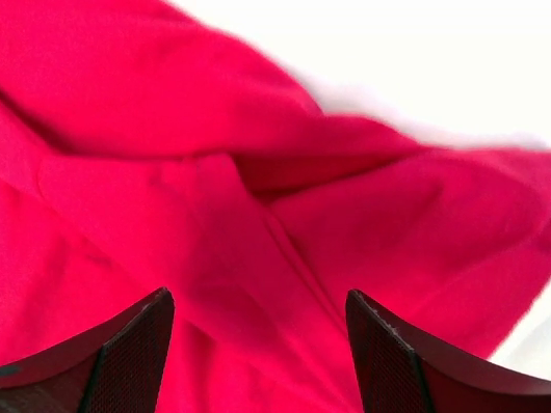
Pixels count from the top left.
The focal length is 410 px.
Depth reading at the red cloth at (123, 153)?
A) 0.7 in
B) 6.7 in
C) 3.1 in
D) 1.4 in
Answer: B
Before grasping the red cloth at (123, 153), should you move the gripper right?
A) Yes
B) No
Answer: B
